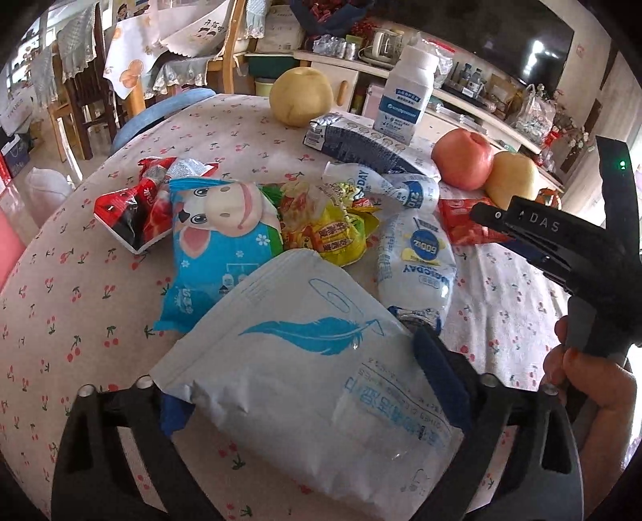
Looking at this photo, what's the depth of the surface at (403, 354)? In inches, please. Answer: 3.9 in
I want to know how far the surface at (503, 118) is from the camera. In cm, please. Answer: 91.7 cm
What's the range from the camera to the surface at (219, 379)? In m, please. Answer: 0.069 m
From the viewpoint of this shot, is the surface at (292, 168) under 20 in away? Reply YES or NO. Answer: YES
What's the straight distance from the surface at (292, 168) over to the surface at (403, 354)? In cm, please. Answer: 17.9 cm
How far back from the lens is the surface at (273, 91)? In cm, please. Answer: 23.9 cm
